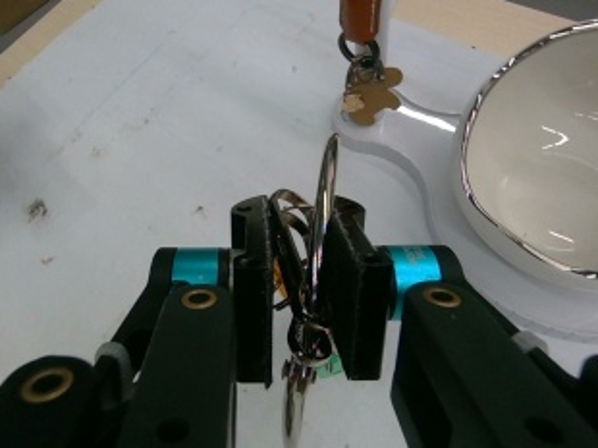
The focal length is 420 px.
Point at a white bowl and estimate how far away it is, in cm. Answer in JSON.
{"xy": [575, 167], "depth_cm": 26.0}
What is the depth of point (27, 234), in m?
0.366
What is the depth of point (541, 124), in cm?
24.9
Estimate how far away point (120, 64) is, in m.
0.437
